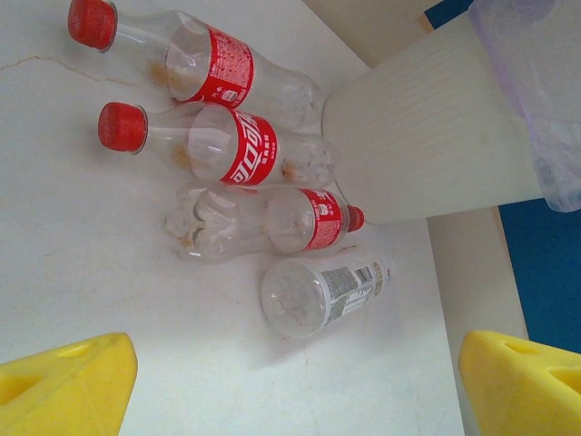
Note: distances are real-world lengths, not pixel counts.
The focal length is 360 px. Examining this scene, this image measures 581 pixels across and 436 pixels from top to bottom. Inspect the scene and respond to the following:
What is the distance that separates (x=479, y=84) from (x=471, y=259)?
0.49 metres

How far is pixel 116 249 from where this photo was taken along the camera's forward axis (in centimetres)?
23.8

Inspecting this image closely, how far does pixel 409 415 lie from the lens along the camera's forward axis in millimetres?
496

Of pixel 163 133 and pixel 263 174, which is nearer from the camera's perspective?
pixel 163 133

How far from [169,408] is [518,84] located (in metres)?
0.39

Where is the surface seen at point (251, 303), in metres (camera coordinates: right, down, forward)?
(-0.036, 0.077, 0.319)

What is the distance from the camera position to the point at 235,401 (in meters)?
0.28

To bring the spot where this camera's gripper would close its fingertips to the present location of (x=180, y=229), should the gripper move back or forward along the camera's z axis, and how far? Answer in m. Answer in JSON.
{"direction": "forward", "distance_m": 0.166}

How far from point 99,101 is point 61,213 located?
0.09 metres

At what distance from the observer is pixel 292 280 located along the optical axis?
12.05 inches

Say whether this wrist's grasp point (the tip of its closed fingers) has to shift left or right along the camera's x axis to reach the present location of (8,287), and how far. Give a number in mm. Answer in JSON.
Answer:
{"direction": "left", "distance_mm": 153}

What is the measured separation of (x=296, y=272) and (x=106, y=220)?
0.496 ft

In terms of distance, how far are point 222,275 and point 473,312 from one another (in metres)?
0.62

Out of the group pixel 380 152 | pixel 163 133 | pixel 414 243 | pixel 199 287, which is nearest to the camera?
pixel 163 133

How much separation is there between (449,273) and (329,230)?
0.54 metres

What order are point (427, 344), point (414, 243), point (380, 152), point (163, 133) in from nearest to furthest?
point (163, 133)
point (380, 152)
point (427, 344)
point (414, 243)

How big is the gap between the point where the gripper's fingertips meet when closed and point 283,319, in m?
0.23

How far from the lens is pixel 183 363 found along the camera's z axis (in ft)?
0.84

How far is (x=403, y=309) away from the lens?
1.835ft

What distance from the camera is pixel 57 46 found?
0.785 ft

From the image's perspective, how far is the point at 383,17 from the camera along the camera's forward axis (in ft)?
1.98

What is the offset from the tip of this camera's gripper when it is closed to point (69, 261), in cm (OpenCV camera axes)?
(-13.6, -0.8, 12.1)

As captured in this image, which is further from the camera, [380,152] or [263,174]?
[380,152]

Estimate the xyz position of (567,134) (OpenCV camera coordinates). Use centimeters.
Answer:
(24.8, -7.4, 31.7)

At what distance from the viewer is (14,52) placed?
0.716 feet

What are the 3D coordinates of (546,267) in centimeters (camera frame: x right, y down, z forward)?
(48.0, 9.4, 66.2)

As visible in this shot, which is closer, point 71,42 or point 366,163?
point 71,42
